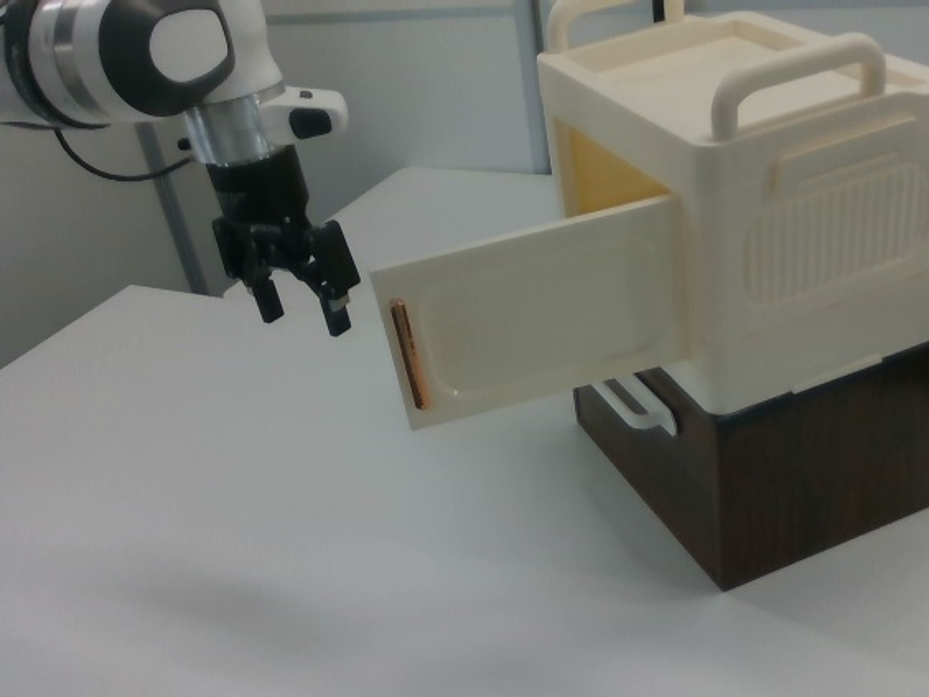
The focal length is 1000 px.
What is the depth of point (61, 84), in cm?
70.6
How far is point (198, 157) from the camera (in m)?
0.82
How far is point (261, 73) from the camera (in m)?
0.79
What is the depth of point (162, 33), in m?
0.69
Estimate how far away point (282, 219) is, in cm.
85.1
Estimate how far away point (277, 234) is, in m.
0.86
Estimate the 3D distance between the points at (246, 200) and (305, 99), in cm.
9.6
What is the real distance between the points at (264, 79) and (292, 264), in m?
0.15
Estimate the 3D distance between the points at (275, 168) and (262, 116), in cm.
4.7
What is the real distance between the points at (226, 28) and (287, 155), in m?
0.12
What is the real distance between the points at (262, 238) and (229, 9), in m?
0.20
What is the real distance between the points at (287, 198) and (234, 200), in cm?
4.3
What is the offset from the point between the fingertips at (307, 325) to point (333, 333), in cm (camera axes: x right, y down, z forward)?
3.2, 1.0, -3.6
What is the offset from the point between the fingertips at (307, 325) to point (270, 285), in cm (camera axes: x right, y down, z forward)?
-3.7, -3.8, 1.4
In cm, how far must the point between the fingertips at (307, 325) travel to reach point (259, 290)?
5.6
